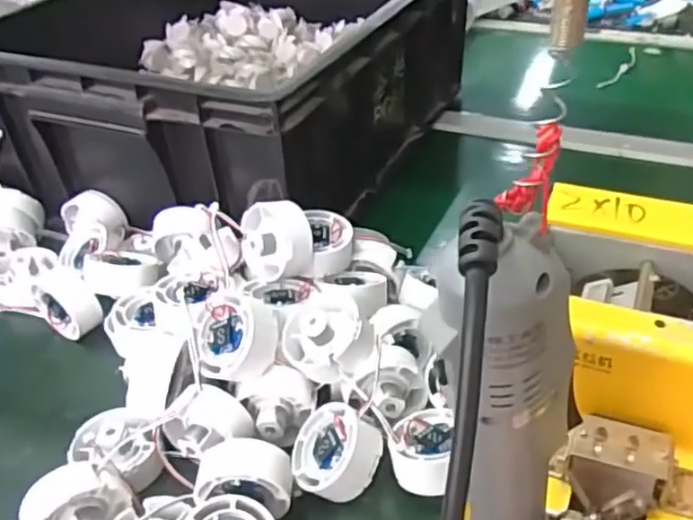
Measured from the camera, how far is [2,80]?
0.582 meters

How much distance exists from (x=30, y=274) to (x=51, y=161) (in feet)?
0.347

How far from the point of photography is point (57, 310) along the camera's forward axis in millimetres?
536

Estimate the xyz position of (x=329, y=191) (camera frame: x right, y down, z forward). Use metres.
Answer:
(-0.013, -0.059, 0.591)

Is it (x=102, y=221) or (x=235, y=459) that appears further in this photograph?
(x=102, y=221)

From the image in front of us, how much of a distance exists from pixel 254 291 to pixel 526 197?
31.6 cm

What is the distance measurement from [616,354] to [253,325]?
21.1cm

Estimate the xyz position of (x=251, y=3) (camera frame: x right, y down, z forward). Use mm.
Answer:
(-122, -337, 915)

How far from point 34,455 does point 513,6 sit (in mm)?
982

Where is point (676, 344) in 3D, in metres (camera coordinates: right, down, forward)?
(0.148, 0.038, 0.289)

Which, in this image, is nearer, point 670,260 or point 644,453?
point 644,453

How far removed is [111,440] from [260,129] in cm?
23.2

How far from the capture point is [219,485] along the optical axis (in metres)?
0.377

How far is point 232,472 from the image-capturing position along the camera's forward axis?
377 mm

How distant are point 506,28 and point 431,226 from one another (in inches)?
16.21

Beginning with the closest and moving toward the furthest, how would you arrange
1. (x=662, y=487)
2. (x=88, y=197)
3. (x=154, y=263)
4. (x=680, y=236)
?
(x=662, y=487), (x=680, y=236), (x=154, y=263), (x=88, y=197)

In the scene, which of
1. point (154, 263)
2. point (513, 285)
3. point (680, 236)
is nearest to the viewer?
point (513, 285)

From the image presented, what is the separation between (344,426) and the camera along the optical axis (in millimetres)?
392

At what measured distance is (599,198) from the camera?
1.234 feet

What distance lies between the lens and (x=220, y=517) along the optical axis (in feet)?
1.184

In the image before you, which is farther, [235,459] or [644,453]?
[235,459]

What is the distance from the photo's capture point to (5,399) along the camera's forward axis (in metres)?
0.501

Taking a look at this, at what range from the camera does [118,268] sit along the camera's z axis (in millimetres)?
539
